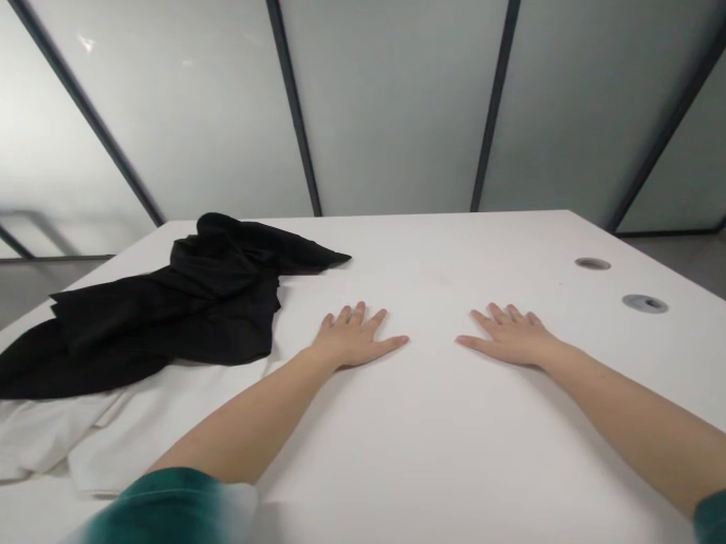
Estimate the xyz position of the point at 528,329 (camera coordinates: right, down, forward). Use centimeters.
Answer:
(23.8, 10.9, 44.4)

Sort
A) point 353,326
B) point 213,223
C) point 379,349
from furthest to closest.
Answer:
point 213,223
point 353,326
point 379,349

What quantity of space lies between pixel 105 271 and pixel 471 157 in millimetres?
1929

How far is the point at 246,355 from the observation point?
1.497 ft

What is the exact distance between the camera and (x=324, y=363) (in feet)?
1.238

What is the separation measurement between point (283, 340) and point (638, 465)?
45.9 centimetres

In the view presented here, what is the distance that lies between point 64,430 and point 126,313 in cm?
19.1

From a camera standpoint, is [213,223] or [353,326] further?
[213,223]

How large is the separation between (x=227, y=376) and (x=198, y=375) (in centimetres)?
3.5

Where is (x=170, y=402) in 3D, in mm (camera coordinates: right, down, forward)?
(-226, 206, 381)

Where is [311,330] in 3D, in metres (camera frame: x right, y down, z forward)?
(-0.080, 0.122, 0.510)

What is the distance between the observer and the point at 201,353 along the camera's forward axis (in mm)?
450

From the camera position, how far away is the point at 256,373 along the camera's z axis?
42.9 centimetres

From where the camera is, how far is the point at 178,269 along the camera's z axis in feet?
1.945

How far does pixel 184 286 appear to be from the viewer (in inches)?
22.18

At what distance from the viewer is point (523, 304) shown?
547 millimetres

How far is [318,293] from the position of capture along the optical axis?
2.036 ft

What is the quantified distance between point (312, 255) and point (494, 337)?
16.64 inches

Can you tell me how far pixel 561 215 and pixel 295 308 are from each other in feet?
2.865

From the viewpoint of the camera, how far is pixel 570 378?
0.337m

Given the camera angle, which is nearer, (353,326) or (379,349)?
(379,349)

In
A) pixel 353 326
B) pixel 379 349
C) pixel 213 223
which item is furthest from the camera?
pixel 213 223

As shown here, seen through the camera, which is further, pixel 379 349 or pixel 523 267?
pixel 523 267
